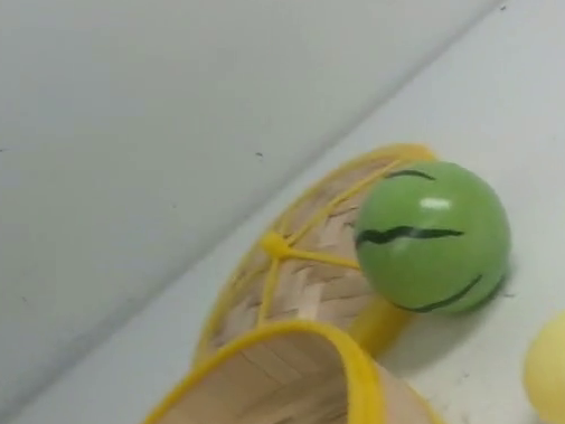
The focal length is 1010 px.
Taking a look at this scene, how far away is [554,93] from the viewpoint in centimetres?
59.0

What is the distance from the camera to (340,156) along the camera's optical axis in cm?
77.9

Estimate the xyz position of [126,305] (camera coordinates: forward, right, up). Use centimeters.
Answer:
(89.8, -13.9, -8.4)

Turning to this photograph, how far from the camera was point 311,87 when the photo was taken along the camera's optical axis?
80.0 centimetres

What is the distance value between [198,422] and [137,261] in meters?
0.344

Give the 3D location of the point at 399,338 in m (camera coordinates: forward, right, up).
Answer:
(0.541, 0.063, -0.068)

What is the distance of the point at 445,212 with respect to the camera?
471mm

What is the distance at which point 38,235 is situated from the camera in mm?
860

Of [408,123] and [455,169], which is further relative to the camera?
[408,123]

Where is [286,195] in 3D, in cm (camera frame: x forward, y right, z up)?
(81.6, 0.4, 1.3)

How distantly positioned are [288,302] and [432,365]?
12.0cm

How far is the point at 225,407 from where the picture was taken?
21.61 inches

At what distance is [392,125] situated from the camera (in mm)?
737

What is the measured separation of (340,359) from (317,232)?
0.146 m

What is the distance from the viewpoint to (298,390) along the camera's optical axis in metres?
0.526

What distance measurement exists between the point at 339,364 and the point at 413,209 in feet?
0.278

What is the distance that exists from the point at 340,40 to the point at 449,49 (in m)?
0.083

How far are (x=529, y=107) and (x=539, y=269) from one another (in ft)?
0.471

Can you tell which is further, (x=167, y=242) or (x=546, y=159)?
(x=167, y=242)

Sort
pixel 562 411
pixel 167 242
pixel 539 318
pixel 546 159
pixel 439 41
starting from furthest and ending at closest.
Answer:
pixel 167 242 → pixel 439 41 → pixel 546 159 → pixel 539 318 → pixel 562 411

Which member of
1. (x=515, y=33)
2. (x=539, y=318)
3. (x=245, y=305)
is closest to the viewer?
(x=539, y=318)

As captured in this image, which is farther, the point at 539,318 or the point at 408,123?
the point at 408,123

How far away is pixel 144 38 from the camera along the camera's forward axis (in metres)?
0.777
